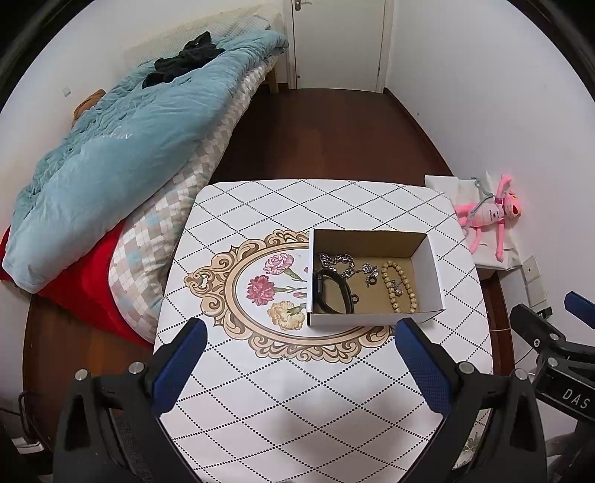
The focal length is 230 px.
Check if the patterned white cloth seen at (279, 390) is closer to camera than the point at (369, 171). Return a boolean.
true
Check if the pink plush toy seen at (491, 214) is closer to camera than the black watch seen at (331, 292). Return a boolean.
false
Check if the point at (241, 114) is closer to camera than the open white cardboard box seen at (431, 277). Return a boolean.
false
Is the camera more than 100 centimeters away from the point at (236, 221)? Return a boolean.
false
